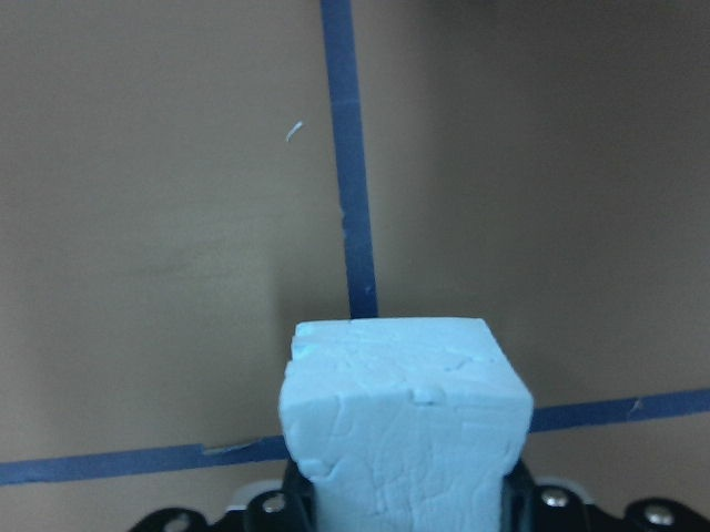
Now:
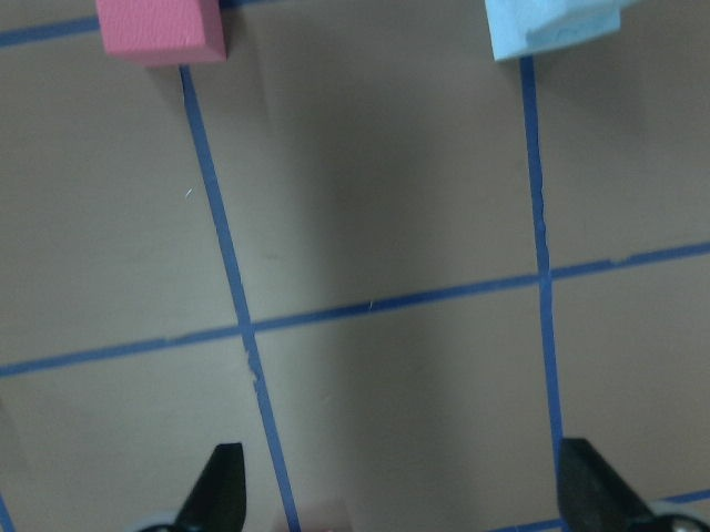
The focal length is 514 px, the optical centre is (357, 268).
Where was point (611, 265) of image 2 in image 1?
out of view
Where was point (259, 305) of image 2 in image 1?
hidden
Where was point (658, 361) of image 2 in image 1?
out of view
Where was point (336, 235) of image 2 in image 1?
[584, 257]
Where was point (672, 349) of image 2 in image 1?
out of view
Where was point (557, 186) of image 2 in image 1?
out of view
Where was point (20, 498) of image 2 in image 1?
out of view
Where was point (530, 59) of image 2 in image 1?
out of view
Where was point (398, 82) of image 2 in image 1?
out of view
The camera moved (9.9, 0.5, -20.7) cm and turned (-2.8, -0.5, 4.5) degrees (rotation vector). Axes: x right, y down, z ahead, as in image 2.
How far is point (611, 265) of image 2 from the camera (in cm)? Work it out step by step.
Match in image 1: out of view, so can't triangulate
Estimated depth: about 40.8 cm
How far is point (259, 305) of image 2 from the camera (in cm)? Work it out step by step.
Match in image 1: hidden, so can't triangulate
Estimated depth: about 40.2 cm
